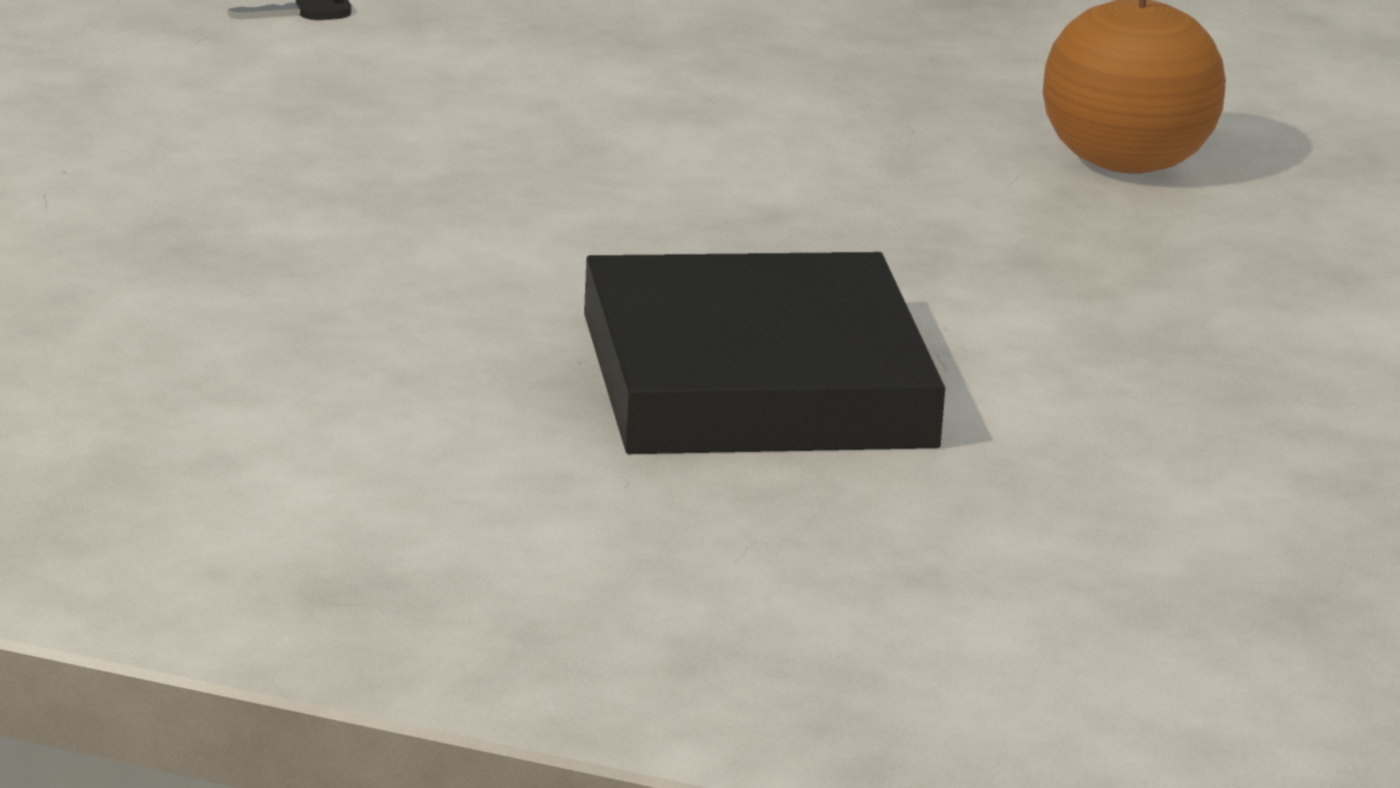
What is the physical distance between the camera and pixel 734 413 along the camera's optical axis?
49.00 inches

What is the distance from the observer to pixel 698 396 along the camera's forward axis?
1.241 m

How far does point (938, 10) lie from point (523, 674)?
0.553 meters

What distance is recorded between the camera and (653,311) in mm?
1289

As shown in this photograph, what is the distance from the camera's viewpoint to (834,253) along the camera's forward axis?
1.337 m

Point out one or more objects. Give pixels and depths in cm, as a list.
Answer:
- key (297, 8): 156.9 cm

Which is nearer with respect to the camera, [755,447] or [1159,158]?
[755,447]

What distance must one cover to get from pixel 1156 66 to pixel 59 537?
44.5 centimetres

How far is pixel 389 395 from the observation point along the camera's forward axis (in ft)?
4.182

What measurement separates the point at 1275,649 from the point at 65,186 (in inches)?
18.44

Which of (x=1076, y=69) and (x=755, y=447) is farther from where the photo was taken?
(x=1076, y=69)

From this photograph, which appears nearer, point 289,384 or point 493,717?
point 493,717

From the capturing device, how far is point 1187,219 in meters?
1.433

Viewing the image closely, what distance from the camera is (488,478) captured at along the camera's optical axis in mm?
1227

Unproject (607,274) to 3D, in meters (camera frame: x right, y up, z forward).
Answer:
(-0.029, 0.037, 1.313)

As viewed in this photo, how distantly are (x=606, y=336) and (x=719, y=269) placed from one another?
0.182 feet

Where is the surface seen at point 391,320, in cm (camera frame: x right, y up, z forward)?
(-9.6, 2.3, 132.5)

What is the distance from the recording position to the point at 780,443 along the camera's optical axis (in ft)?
4.105
